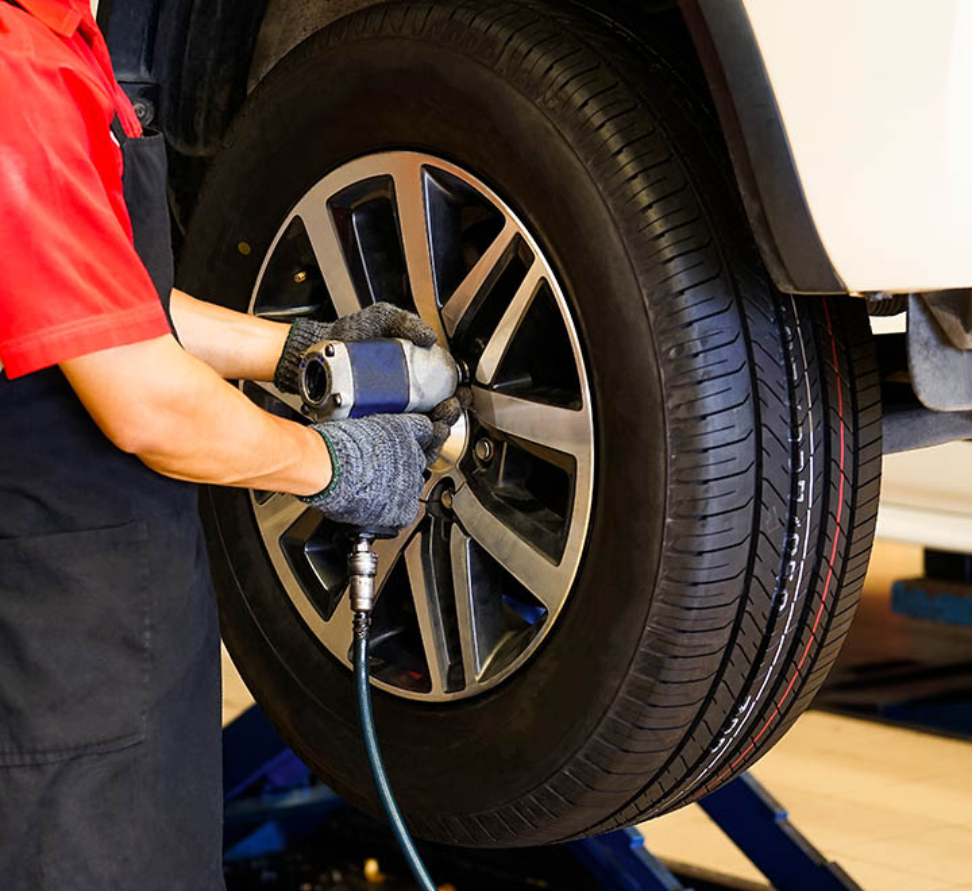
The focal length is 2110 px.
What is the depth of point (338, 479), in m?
1.706
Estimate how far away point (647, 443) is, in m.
1.698
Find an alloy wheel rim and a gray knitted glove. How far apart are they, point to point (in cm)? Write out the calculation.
Alloy wheel rim: at (489, 455), depth: about 185.8 cm
Gray knitted glove: at (347, 334), depth: about 184.6 cm
Offset across the image: about 16.3 cm
Depth offset = 185.8 - 184.6 = 1.2 cm
Distance = sqrt(offset across the image^2 + depth offset^2) = sqrt(16.3^2 + 1.2^2) = 16.3 cm
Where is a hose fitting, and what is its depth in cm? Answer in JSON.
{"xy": [362, 574], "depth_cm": 180.7}
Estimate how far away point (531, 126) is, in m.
1.728
